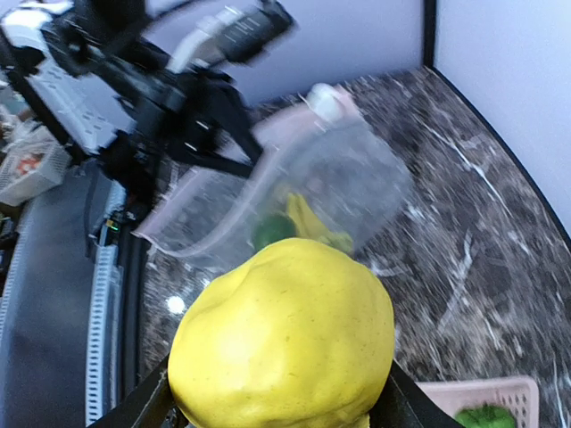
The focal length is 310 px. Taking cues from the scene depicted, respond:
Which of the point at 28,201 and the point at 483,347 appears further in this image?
the point at 28,201

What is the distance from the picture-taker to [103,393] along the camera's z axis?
1.246 feet

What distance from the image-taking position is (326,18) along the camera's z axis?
584 millimetres

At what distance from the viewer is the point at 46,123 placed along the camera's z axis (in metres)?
0.631

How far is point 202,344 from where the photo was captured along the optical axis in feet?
0.240

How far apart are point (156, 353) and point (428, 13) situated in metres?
0.909

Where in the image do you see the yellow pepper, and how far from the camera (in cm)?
(285, 330), 6.7 cm

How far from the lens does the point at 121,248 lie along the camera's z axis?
54.1 cm

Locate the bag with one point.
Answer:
(298, 182)

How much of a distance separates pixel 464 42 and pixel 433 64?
0.162m

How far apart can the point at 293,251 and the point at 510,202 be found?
50.2 centimetres

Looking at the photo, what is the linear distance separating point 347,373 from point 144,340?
1.495 feet

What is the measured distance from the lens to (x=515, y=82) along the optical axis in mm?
410

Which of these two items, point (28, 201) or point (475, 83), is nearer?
point (475, 83)

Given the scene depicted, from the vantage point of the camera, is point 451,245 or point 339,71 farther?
point 339,71

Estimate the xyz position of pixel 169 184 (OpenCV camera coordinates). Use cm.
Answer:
(-22.4, -6.3, 61.0)

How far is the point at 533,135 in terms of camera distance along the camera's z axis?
0.406 metres

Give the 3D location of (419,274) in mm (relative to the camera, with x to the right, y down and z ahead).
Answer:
(199, 83, 391)

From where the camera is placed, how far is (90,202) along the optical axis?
64.9 cm
